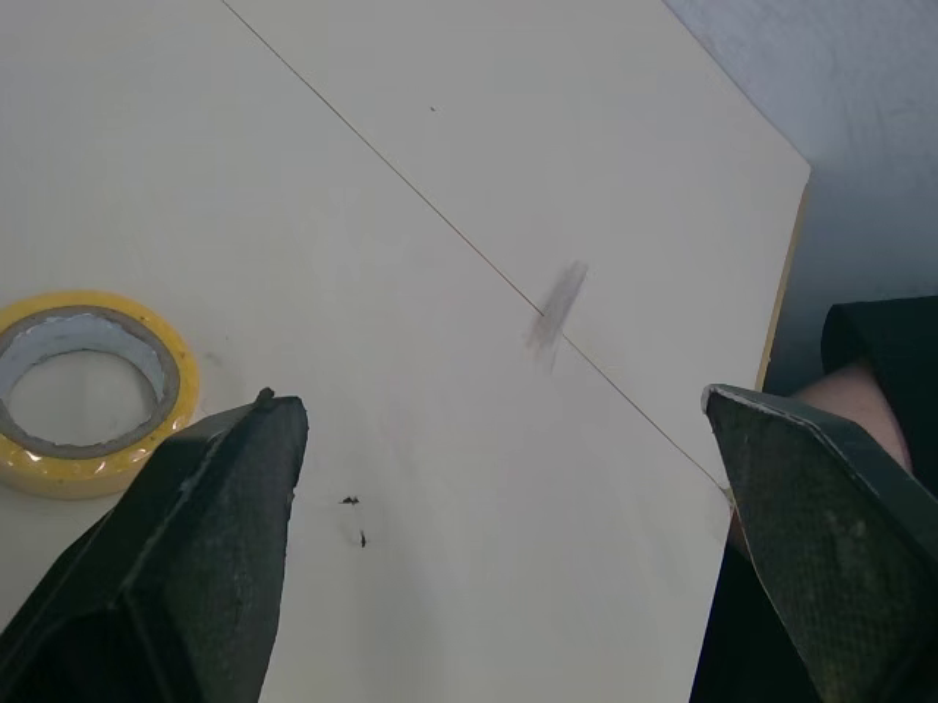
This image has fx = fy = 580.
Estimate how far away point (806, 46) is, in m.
0.465
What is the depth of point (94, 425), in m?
0.146
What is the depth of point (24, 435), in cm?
12.8
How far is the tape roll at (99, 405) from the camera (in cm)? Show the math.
Physical size ≈ 5.0 cm
Edges: (99, 292), (99, 495)
Size in pixels = 495 − 292 = 203 px
Distance from the camera = focal length × physical size / size in pixels = 580 × 5.0 / 203 = 14.3 cm
